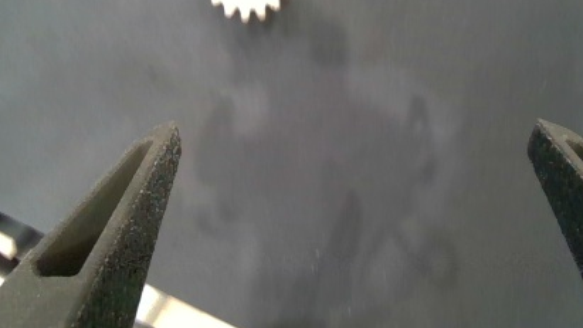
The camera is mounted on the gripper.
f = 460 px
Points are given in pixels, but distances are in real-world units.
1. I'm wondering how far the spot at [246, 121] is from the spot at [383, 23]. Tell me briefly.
Roughly 89mm in a straight line.
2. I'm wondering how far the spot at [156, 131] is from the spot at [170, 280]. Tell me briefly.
Roughly 183mm in a straight line.
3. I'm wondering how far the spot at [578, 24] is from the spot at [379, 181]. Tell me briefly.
Roughly 133mm in a straight line.
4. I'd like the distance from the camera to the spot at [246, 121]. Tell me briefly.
I'd estimate 251mm.
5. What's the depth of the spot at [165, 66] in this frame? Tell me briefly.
Roughly 243mm.
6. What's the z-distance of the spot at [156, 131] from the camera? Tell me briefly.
It's about 119mm away.
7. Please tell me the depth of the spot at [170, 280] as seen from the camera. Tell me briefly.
The spot at [170, 280] sits about 280mm away.
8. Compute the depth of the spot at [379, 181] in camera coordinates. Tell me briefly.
Approximately 259mm.
